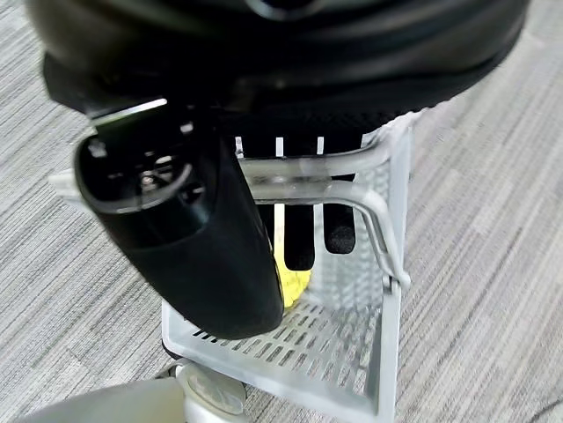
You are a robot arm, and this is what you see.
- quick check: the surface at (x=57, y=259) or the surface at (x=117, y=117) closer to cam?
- the surface at (x=117, y=117)
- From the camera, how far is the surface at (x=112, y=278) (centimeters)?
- 59.6 centimeters
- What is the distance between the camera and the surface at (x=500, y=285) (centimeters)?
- 63.6 centimeters
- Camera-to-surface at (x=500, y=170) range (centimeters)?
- 72.3 centimeters
